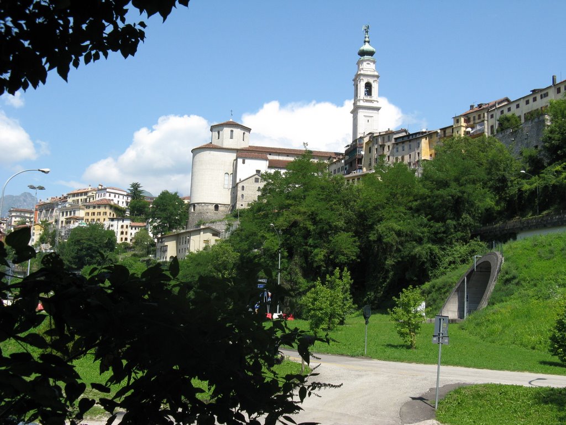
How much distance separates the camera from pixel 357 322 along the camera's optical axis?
40688mm

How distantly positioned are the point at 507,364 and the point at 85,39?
22.2 metres

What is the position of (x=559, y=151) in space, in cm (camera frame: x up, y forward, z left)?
(523, 5006, -2390)

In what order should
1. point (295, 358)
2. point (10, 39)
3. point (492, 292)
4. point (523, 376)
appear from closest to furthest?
point (10, 39) < point (523, 376) < point (295, 358) < point (492, 292)

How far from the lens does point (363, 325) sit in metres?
38.7

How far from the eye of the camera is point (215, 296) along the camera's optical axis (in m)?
3.47

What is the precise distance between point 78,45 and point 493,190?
174 ft

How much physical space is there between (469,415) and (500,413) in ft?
2.29

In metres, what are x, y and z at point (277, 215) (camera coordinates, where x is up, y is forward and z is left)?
(-0.28, 52.69, 0.53)

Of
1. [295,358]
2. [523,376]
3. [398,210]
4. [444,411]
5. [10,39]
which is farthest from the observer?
[398,210]

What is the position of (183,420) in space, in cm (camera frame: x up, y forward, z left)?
(-114, 317, 55)

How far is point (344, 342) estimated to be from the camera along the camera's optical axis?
28.9 metres

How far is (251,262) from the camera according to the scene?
3.85 m

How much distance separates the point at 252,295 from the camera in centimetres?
360

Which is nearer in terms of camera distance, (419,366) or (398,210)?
(419,366)

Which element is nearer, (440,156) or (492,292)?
(492,292)

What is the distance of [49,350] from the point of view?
2984 millimetres

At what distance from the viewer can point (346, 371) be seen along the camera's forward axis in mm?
19766

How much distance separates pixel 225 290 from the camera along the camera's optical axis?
3.53 metres

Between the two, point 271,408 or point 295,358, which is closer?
point 271,408

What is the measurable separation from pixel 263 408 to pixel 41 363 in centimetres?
119

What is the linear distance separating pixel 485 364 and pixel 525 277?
15.4 metres

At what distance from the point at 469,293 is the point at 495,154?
1842cm
